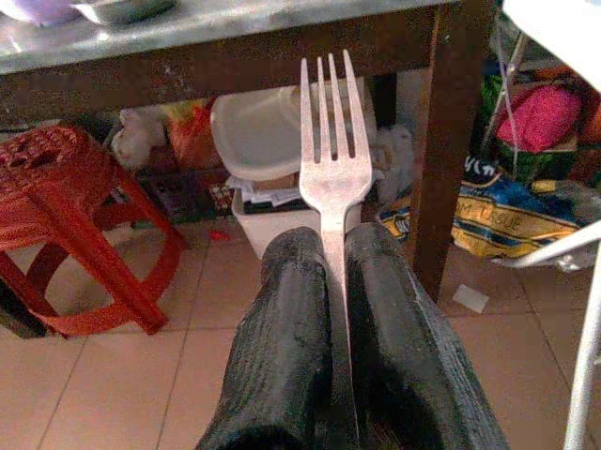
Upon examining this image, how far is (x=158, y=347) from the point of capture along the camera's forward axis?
3.243ft

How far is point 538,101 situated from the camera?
85.5 cm

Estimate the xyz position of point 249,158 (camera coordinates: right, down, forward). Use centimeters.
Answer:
(-12.9, -15.7, 97.5)

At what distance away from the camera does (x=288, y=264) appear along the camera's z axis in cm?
7.7

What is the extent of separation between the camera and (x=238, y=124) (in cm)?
108.2

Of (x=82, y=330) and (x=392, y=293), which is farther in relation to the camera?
(x=82, y=330)

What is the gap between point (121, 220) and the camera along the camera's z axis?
1143 mm

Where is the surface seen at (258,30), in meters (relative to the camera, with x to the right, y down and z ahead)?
(-0.043, -0.200, 0.400)

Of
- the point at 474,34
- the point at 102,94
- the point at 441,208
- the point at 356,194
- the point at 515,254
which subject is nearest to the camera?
the point at 356,194

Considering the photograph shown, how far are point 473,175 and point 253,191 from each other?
0.516 m

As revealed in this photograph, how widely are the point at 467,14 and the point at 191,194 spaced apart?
99.7cm

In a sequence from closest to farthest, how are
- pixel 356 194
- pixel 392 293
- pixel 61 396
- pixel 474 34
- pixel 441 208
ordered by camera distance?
pixel 392 293 → pixel 356 194 → pixel 474 34 → pixel 441 208 → pixel 61 396

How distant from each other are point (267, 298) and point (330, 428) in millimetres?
26

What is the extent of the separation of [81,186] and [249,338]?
0.833 metres

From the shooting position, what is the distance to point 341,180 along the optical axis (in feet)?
0.379

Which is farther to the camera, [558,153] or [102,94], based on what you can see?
[558,153]

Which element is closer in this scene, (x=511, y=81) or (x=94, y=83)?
(x=94, y=83)

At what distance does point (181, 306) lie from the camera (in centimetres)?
106.7

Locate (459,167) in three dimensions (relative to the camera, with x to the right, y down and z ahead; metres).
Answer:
(0.237, -0.079, 0.563)

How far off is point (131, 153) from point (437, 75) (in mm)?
920

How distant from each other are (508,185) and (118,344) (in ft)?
3.398

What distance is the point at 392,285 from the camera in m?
0.070

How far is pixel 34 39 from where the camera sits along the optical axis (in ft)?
1.542
